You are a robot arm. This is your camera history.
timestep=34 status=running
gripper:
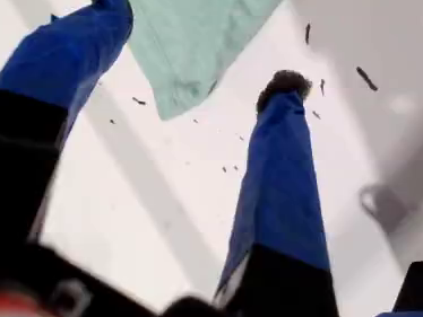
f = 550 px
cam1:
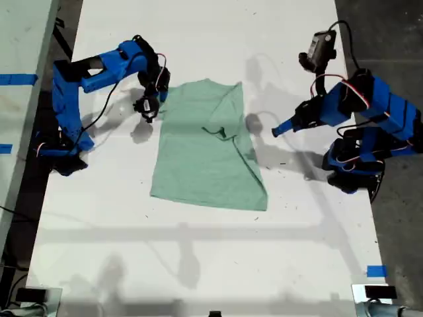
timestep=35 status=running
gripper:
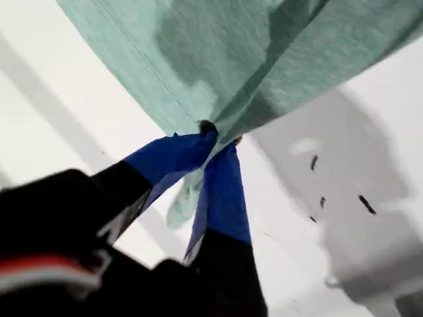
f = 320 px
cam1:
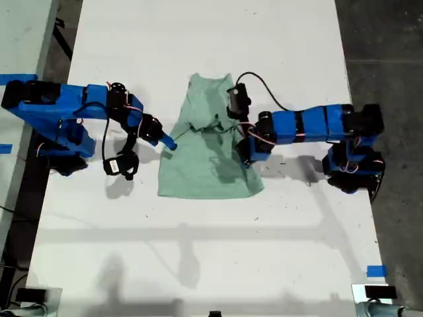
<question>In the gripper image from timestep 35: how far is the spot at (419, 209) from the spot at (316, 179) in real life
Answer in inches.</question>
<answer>roughly 2.1 inches</answer>
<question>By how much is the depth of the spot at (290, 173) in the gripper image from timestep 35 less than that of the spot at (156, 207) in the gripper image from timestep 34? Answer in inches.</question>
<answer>7.5 inches</answer>
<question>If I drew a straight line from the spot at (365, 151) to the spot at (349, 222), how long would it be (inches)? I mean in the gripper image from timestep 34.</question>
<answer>roughly 1.8 inches</answer>
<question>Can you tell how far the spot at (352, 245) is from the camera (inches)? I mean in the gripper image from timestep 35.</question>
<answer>roughly 8.3 inches</answer>
